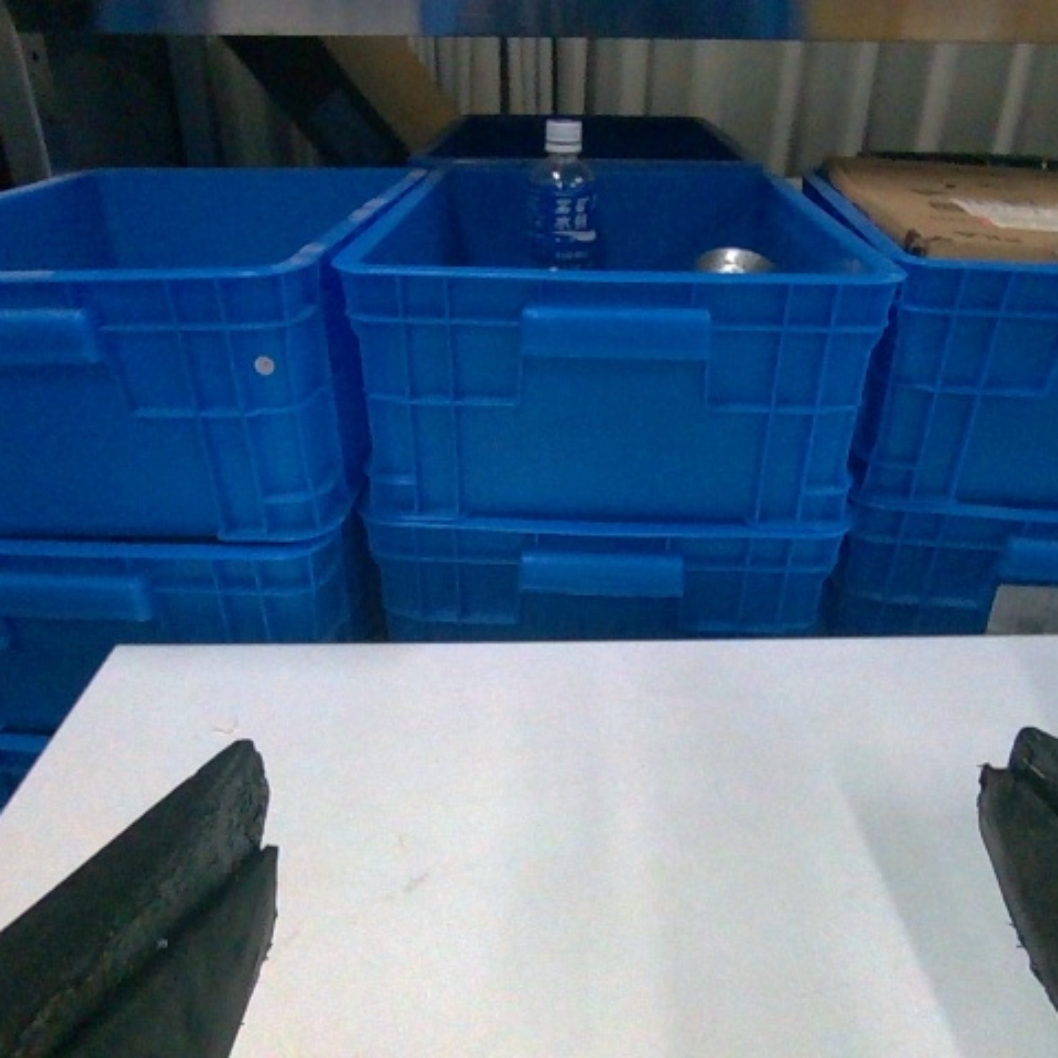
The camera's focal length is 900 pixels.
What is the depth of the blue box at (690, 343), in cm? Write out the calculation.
True span ≈ 28.8 cm
Edges: (362, 343), (871, 343)
Span in the image = 871 - 362 = 509 px
Depth = focal length * true span / span in the image = 900 * 28.8 / 509 = 50.9 cm
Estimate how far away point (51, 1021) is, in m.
0.063
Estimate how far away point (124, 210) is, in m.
0.790
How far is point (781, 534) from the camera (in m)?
0.557
